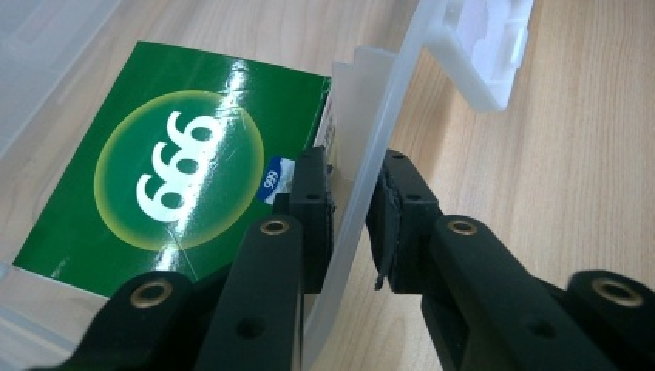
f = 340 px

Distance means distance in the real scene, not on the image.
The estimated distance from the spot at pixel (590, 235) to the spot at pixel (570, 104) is 3.0 in.
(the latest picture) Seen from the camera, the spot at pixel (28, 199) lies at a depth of 7.5 in.
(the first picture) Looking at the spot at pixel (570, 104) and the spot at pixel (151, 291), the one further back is the spot at pixel (570, 104).
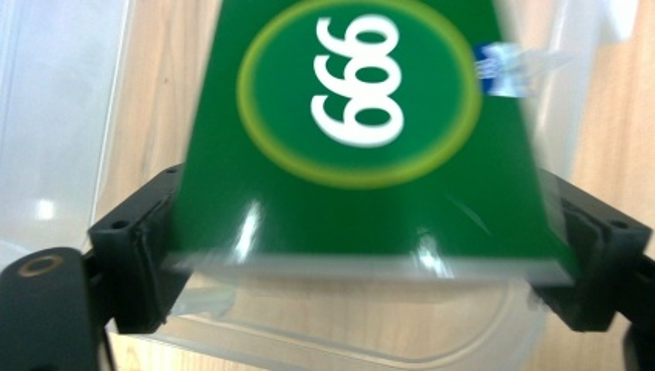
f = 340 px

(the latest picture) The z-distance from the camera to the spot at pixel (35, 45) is 8.2 in.
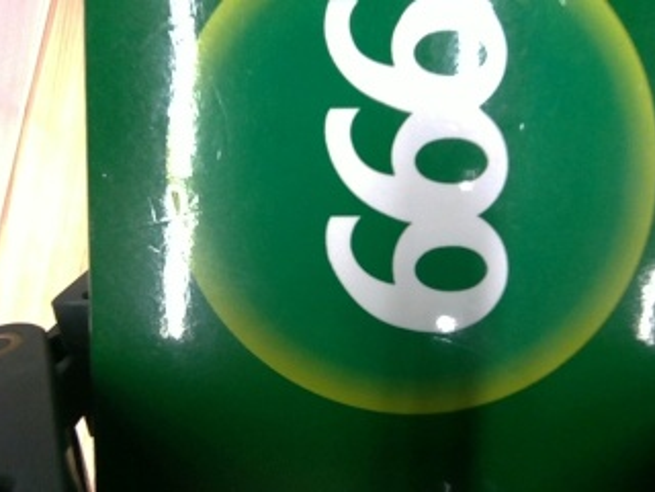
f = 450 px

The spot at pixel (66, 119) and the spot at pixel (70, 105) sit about 0.2 in from each other.
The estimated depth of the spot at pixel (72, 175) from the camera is 5.8 in.
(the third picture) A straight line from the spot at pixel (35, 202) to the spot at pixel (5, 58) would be 1.9 in long.
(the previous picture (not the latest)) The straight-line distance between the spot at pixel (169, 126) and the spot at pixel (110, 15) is 3.1 in.
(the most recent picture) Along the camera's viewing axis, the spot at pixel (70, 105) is 5.9 in out.
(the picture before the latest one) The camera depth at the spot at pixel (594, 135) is 7.1 in.
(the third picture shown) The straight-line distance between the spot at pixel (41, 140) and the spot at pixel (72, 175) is 0.6 in.
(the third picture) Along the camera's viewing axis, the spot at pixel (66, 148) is 5.9 in out.
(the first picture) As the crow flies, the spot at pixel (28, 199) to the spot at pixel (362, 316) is 7.8 in.
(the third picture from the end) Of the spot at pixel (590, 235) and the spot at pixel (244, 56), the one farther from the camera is the spot at pixel (244, 56).
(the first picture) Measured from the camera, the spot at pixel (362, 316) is 6.3 in away.
